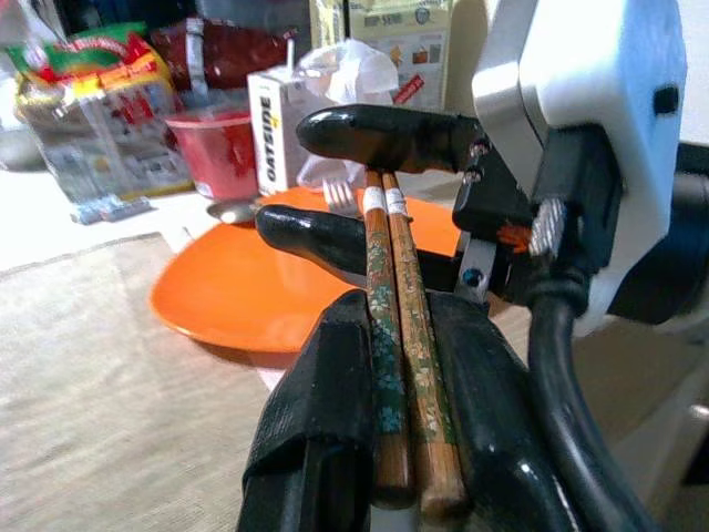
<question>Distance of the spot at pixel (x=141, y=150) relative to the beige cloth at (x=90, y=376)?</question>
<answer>31.7 cm</answer>
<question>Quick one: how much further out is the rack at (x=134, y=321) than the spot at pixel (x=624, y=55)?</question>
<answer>not visible</answer>
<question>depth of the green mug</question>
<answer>not in the image</answer>
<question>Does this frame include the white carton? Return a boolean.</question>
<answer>true</answer>
